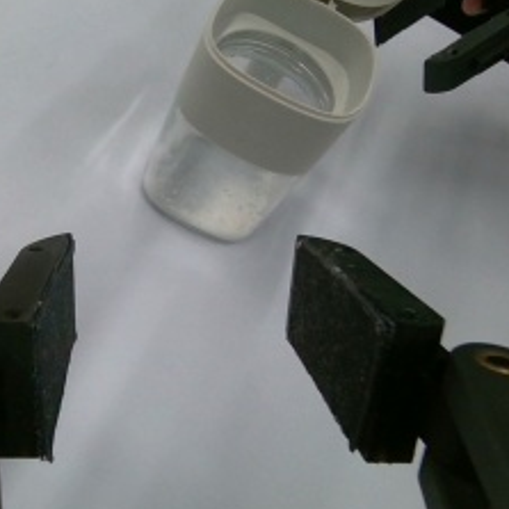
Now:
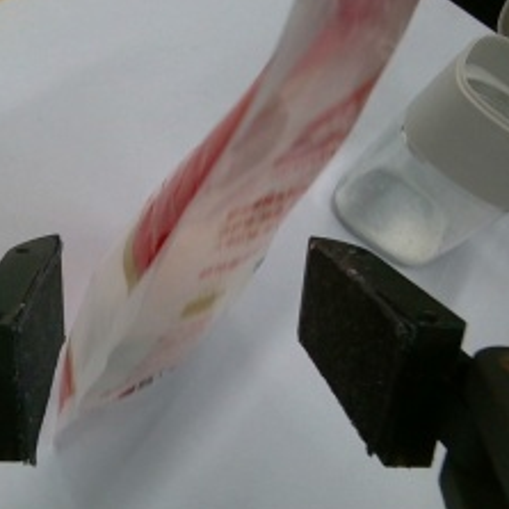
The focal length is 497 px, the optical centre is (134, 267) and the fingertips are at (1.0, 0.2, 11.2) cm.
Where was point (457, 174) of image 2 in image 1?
[237, 148]
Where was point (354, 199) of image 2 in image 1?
[163, 180]
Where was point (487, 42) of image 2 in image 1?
out of view
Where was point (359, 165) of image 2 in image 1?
[158, 145]
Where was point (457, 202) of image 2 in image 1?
[248, 175]
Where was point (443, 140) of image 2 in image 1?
[219, 118]
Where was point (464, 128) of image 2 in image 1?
[234, 103]
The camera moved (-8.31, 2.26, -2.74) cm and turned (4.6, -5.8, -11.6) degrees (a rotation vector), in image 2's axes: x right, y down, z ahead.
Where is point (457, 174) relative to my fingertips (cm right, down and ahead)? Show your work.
In image 1: (237, 148)
Lens distortion: small
Corrected for the turn = (237, 148) rotated by (-4.6, 5.8, 11.6) degrees = (307, 215)
Disparity in x = 307 - 457 = -150 px
Pixels from centre = 307 - 134 = 173 px
Depth = (focal length * move right - pixels from centre * move ahead) / disparity = (497 * (-8.31) - 173 * (-2.74)) / (-150) = (-4130.07 - (-474.02)) / (-150) = -3656.05 / (-150) = 24.4 cm
Right of the camera = (x - centre x) * depth / focal length = (457 - 134) * 24.4 / 497 = 15.9 cm
Down from the camera = (y - centre y) * depth / focal length = (174 - 267) * 24.4 / 497 = -4.6 cm
From the fingertips = (right, down, depth) - fingertips = (15.9, -4.6, 24.4) - (1.0, 0.2, 11.2) = (14.9, -4.8, 13.2) cm
Between the fingers? no
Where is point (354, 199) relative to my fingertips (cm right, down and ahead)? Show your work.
In image 1: (163, 180)
Lens distortion: small
Corrected for the turn = (163, 180) rotated by (-4.6, 5.8, 11.6) degrees = (226, 232)
Disparity in x = 226 - 354 = -128 px
Pixels from centre = 226 - 134 = 92 px
Depth = (focal length * move right - pixels from centre * move ahead) / disparity = (497 * (-8.31) - 92 * (-2.74)) / (-128) = (-4130.07 - (-252.08)) / (-128) = -3877.99 / (-128) = 30.3 cm
Right of the camera = (x - centre x) * depth / focal length = (354 - 134) * 30.3 / 497 = 13.4 cm
Down from the camera = (y - centre y) * depth / focal length = (199 - 267) * 30.3 / 497 = -4.1 cm
From the fingertips = (right, down, depth) - fingertips = (13.4, -4.1, 30.3) - (1.0, 0.2, 11.2) = (12.4, -4.3, 19.1) cm
Between the fingers? no
